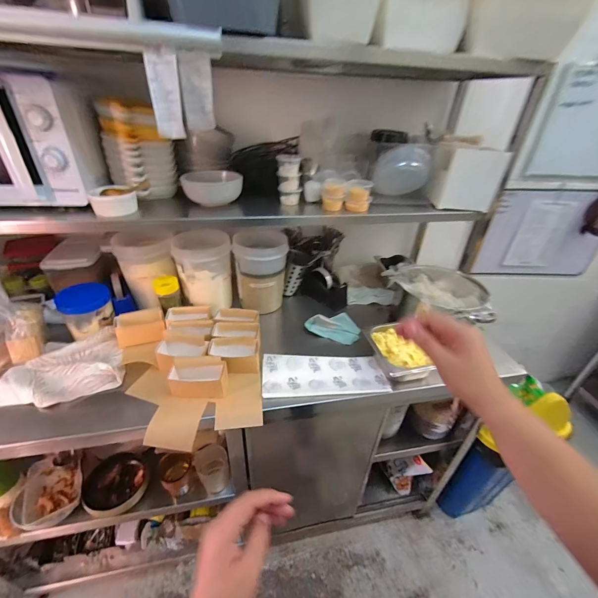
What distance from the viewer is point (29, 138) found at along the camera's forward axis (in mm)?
594

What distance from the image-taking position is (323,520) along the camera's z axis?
1.22 metres

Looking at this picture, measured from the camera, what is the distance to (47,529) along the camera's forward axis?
2.429 feet

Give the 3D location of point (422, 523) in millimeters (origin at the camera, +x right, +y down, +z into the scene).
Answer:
(501, 912, 1210)

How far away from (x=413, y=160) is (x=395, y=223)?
0.39 metres

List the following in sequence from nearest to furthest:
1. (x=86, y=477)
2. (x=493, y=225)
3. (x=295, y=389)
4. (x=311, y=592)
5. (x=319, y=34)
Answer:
(x=319, y=34) → (x=295, y=389) → (x=86, y=477) → (x=311, y=592) → (x=493, y=225)

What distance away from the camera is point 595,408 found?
1537 mm

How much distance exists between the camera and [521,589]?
104.3cm

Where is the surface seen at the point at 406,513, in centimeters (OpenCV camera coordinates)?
(44.1, 88.4, 122.9)

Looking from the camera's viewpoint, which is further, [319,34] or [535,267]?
[535,267]

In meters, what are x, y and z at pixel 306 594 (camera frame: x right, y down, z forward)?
(0.025, 1.033, 1.042)

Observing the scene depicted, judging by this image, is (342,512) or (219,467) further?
(342,512)

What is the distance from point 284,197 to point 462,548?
1449 millimetres

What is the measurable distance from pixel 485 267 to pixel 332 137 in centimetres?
106.3

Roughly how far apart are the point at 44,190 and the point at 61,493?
29.16 inches

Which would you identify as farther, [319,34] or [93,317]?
[93,317]

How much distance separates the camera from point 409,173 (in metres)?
0.79

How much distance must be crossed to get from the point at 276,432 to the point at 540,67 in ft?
4.71

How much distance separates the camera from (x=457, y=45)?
0.62m

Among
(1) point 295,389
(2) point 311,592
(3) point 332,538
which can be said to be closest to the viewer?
(1) point 295,389

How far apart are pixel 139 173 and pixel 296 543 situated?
1372 mm

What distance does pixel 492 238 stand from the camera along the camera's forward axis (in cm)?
135.9

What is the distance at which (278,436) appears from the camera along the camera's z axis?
1327mm
